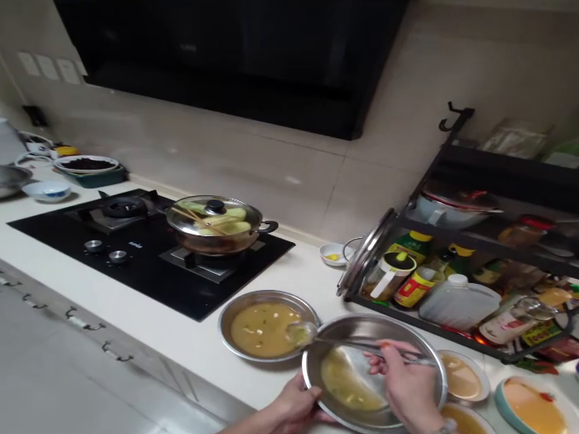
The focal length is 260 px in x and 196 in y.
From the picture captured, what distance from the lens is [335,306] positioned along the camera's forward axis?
0.661m

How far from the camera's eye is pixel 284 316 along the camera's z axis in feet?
1.890

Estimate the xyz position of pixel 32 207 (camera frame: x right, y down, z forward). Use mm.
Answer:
(-855, -31, 922)

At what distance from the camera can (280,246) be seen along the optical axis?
88.1 centimetres

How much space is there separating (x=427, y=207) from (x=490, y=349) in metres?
0.477

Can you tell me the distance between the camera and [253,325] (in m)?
0.545

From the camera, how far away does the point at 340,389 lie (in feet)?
1.423

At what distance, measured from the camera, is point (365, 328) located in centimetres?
48.4

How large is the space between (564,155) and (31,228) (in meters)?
1.364

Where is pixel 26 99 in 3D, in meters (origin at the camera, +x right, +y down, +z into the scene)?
(-1.067, -0.611, 1.216)

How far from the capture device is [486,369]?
511mm

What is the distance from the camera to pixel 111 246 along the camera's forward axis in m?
0.789

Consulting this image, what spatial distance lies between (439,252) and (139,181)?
4.130 ft

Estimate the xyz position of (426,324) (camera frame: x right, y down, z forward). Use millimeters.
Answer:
(350, 362, 607)

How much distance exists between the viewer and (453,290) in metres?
0.548

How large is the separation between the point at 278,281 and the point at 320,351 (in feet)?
0.919

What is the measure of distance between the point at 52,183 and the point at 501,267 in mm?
1469
